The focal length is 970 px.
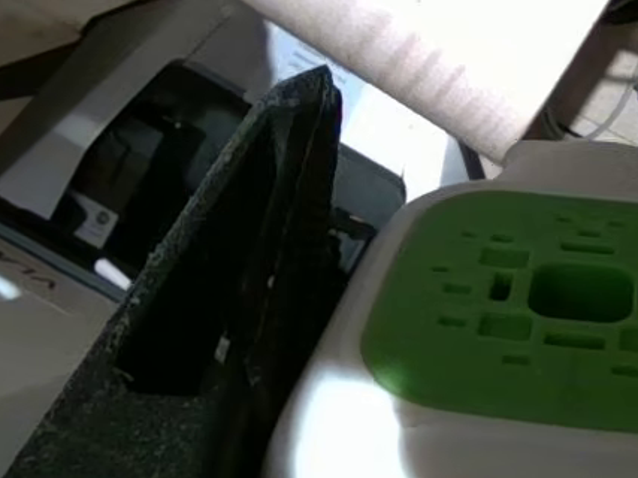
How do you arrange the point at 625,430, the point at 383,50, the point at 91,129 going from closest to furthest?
the point at 625,430
the point at 383,50
the point at 91,129

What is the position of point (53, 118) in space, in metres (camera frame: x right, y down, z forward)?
(-0.249, -0.117, 0.962)

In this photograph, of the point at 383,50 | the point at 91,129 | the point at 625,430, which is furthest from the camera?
the point at 91,129

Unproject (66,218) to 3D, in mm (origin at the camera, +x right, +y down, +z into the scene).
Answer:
(-237, -22, 975)

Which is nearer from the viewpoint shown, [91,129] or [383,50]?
[383,50]

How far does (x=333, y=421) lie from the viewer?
0.253 feet

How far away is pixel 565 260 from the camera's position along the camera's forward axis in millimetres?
86

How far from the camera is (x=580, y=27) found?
15.23 inches

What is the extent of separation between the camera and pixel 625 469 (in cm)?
7.0

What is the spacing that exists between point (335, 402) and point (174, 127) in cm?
87.2

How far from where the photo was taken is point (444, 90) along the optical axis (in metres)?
0.408

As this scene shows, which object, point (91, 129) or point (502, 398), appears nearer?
point (502, 398)

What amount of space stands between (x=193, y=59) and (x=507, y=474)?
874 millimetres

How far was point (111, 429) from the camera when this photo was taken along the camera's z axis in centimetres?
8.0

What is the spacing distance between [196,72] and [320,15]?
0.519 metres

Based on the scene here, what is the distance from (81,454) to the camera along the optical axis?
78 mm

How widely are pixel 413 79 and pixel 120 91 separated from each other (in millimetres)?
578

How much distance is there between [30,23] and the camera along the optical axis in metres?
1.164

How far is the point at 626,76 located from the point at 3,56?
72.7 cm

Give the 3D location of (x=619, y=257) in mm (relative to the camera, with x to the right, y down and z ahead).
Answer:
(27, 2, 85)

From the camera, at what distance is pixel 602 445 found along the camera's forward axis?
0.233 ft
